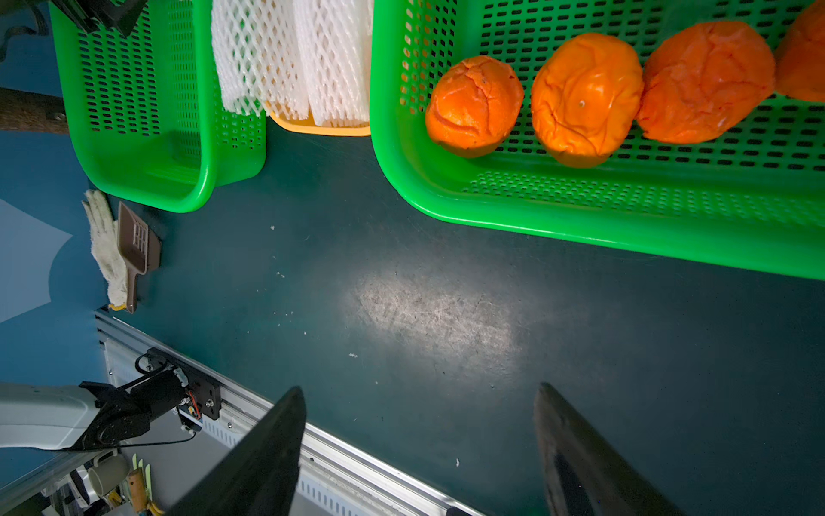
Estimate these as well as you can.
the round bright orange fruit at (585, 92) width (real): 6.4 cm
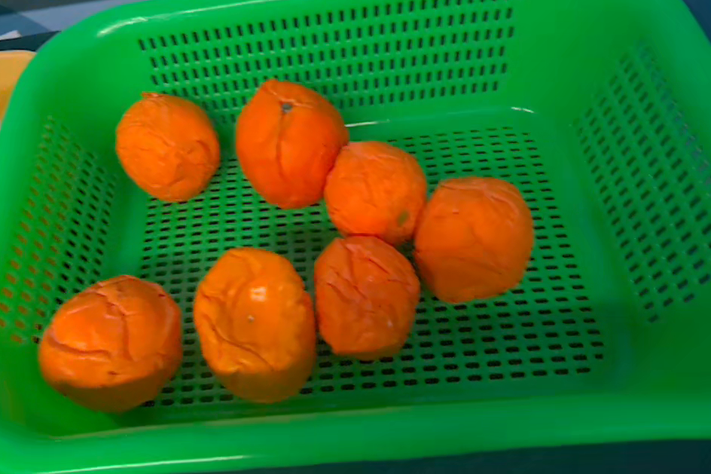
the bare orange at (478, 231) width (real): 6.0 cm
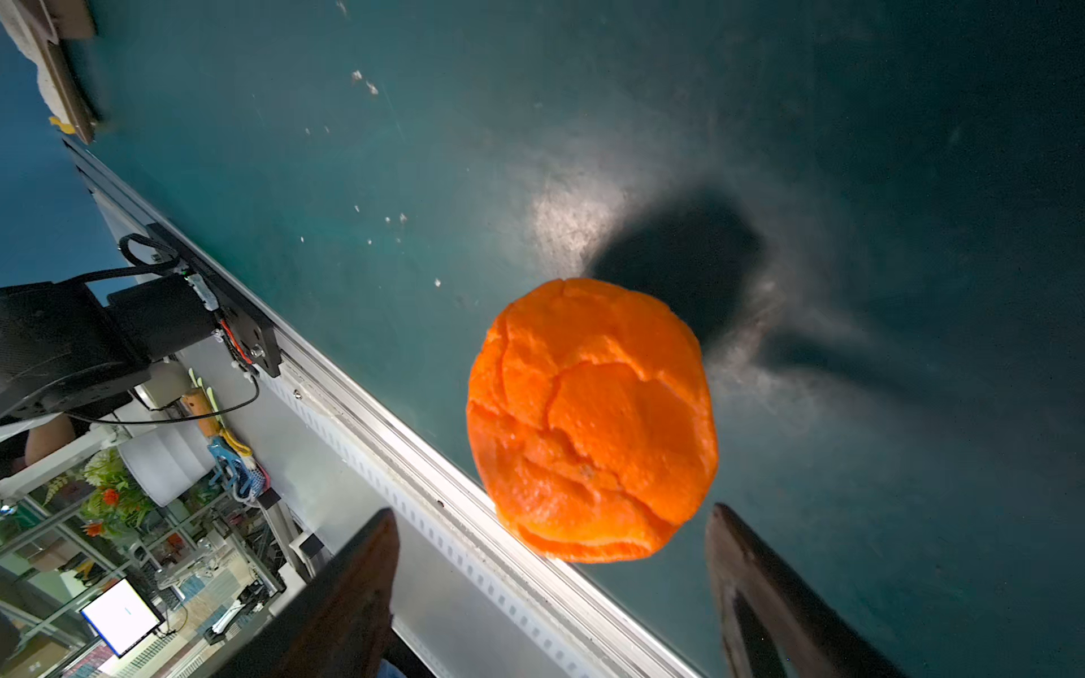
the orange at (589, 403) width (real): 5.8 cm
